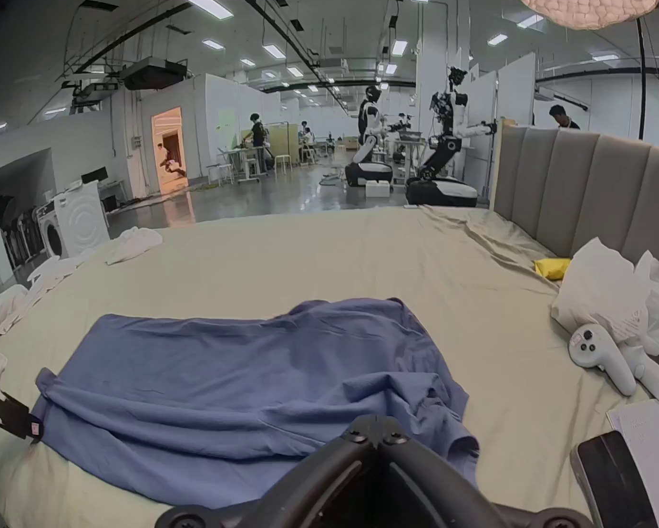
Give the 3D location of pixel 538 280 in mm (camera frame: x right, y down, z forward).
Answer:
(431, 23, 447)

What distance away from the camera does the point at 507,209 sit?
81.0 centimetres

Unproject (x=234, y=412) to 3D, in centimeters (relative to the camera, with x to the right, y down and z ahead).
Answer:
(-11.3, 16.0, 26.4)

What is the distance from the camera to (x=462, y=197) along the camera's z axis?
90.49 inches

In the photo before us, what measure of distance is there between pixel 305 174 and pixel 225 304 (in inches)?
206.44

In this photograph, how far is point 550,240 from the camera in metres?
0.569

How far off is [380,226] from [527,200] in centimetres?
47.6

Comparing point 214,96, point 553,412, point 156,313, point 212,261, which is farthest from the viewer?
point 214,96

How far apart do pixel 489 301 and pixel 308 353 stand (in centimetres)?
31.9

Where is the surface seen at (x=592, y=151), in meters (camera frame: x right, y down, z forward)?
(0.566, -0.287, 0.377)

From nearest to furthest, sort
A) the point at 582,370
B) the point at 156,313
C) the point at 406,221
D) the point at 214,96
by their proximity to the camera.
the point at 582,370
the point at 156,313
the point at 406,221
the point at 214,96

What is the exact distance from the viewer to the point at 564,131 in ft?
1.553

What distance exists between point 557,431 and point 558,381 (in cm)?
8.3

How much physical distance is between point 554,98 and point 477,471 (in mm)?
8860

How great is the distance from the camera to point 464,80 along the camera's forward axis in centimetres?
201.7

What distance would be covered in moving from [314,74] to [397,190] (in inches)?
186.25

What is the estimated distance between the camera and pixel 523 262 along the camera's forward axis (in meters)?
0.518

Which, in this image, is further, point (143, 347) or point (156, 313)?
point (156, 313)

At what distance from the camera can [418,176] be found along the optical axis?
100.00 inches

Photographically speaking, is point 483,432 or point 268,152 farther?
point 268,152

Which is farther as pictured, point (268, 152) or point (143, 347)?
point (268, 152)

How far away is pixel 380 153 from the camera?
13.345 feet

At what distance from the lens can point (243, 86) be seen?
19.910 ft
